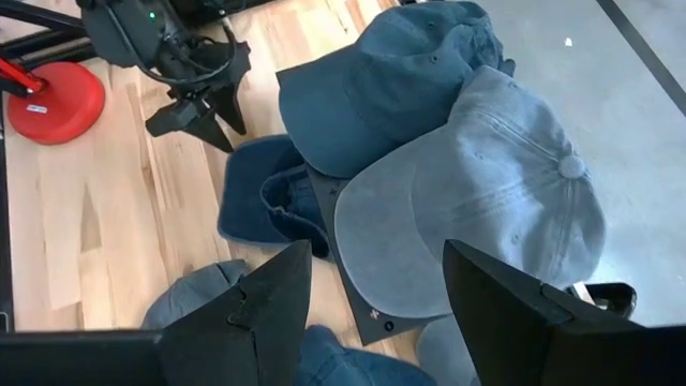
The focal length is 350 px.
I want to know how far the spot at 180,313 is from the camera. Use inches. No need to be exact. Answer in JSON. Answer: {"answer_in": 18}
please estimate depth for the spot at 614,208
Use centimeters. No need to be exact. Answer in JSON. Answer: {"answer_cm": 136}
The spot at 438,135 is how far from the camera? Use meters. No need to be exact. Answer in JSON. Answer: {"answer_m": 0.30}
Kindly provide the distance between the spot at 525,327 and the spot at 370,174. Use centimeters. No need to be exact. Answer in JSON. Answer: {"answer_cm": 28}
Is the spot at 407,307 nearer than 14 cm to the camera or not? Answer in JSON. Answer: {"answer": false}
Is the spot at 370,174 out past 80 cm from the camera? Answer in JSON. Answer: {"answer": false}
